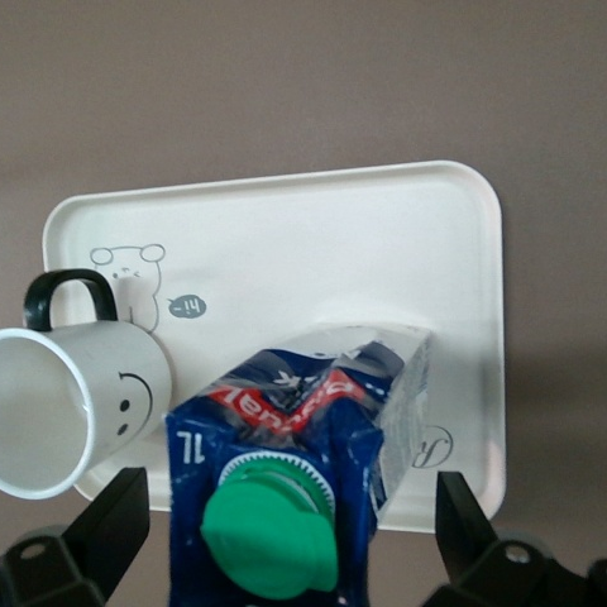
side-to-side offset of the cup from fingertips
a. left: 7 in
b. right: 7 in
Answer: a
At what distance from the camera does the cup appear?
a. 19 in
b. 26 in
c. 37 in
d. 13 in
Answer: d
